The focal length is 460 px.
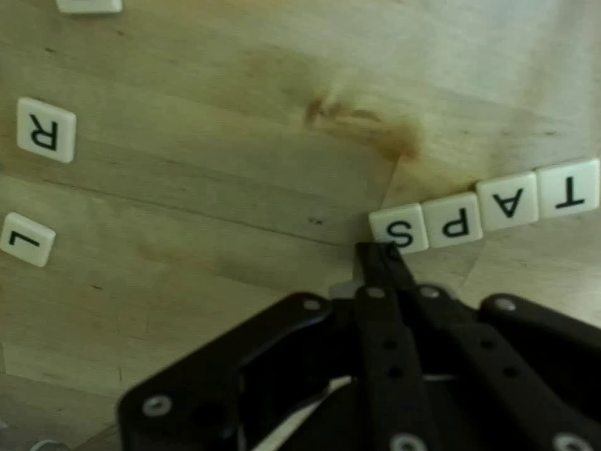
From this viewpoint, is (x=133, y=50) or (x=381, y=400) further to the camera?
(x=133, y=50)

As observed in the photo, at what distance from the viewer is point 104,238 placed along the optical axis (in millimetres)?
184

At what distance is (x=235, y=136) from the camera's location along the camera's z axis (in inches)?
6.21

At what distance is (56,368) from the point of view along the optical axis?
0.742ft

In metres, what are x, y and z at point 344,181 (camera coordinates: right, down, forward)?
(0.016, -0.016, 0.163)

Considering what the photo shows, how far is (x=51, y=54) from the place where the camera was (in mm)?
148

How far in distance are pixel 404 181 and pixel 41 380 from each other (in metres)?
0.206

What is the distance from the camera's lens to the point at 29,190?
0.174m

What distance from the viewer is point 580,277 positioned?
176 mm

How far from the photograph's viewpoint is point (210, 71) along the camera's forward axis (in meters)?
0.147

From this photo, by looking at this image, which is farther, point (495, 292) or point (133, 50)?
point (495, 292)

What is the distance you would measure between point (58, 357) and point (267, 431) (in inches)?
6.34

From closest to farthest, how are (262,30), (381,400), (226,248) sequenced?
(381,400)
(262,30)
(226,248)

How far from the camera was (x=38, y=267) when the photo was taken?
0.194 metres

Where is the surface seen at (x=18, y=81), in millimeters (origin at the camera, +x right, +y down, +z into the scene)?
(-95, -49, 153)

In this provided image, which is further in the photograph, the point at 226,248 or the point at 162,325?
the point at 162,325

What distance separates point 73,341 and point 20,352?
0.101ft

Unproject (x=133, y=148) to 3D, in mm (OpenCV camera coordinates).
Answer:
(-60, -28, 163)

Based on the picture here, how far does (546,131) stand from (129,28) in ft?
0.445

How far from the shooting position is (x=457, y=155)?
0.509ft

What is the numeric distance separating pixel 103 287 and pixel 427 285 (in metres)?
0.138

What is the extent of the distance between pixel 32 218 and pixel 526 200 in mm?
185

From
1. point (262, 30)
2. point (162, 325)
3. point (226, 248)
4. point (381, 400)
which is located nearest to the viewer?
point (381, 400)
